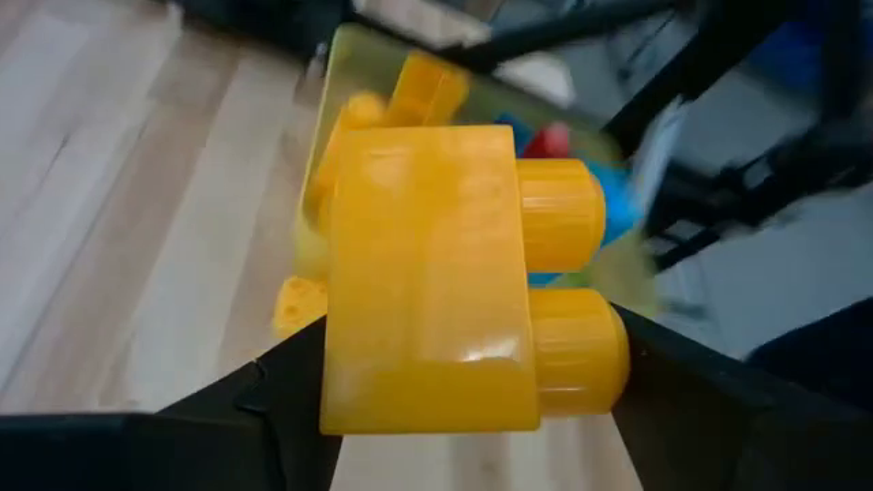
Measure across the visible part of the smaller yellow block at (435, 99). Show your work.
Real span: about 4.6 cm
Edge pixels: (396, 85), (457, 108)
Span in the image = sqrt((457 - 396)^2 + (108 - 85)^2) = 65 px
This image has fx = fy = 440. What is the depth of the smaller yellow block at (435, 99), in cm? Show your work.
Distance from the camera = focal length * real span / span in the image = 440 * 4.6 / 65 = 31.1 cm
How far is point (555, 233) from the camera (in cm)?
9.8
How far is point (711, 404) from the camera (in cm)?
6.5
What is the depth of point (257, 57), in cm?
35.1
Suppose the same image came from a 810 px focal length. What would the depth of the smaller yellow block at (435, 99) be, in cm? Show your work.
Distance from the camera = focal length * real span / span in the image = 810 * 4.6 / 65 = 57.3 cm
